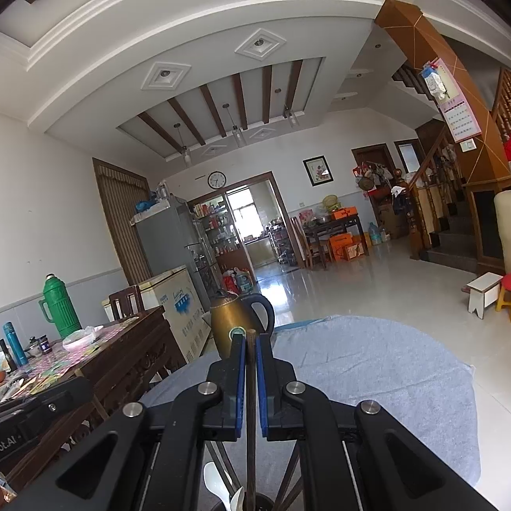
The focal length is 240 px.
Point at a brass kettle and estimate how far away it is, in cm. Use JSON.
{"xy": [233, 315], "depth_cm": 70.7}
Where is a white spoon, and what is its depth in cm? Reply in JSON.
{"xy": [214, 481], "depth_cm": 19.9}
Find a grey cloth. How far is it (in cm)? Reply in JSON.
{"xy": [355, 359], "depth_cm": 52.1}
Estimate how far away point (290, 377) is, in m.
0.09
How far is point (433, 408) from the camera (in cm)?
27.2
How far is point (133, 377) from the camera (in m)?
0.71
